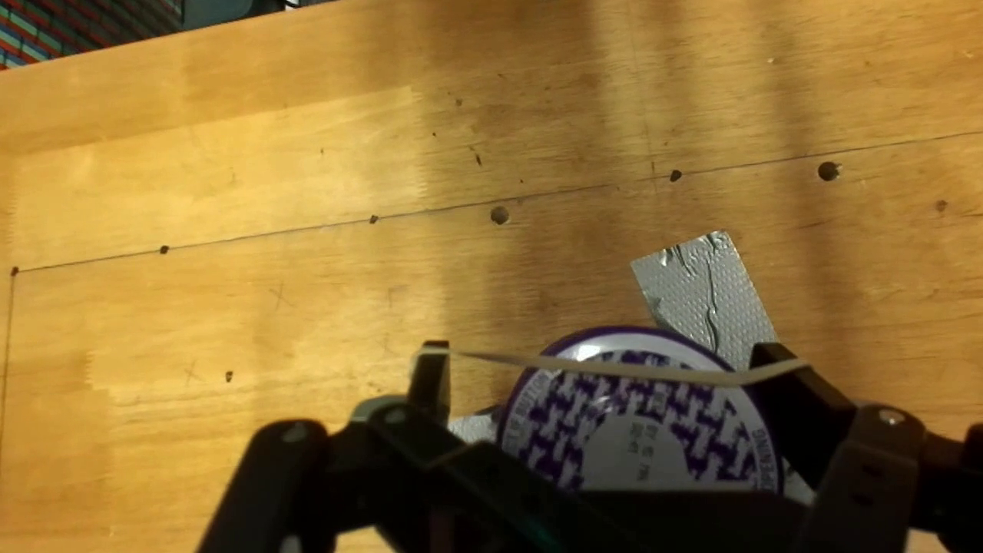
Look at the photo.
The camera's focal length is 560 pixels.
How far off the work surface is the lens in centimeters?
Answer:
28
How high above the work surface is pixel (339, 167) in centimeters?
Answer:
0
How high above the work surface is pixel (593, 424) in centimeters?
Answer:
14
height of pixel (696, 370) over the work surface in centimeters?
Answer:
14
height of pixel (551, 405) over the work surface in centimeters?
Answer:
14
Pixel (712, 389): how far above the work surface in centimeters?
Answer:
14
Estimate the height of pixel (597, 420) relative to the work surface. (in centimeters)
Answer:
14
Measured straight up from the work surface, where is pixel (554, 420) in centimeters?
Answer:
14
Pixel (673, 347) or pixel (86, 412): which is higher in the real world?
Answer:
pixel (673, 347)
